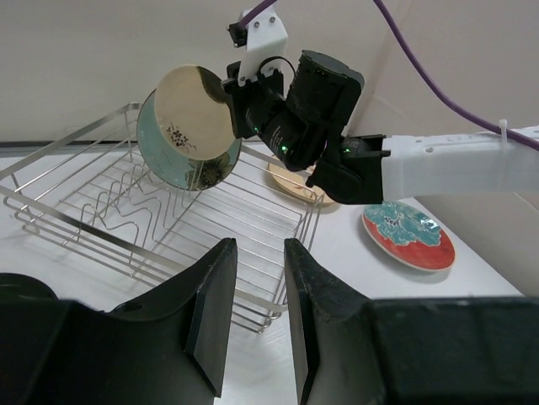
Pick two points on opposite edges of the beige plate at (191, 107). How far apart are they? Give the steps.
Physical span ≈ 15.1 cm
Opposite edges: (184, 65), (200, 159)
Span in the image = √((200 − 184)² + (159 − 65)²) = 95 px
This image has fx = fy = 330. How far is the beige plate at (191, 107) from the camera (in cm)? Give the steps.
Distance = focal length × physical span ÷ span in the image = 330 × 15.1 ÷ 95 = 52.5 cm
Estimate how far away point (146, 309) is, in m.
0.070
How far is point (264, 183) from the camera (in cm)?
73.5
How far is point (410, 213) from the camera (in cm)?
78.2
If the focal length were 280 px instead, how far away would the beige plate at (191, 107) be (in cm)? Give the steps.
Distance = focal length × physical span ÷ span in the image = 280 × 15.1 ÷ 95 = 44.5 cm
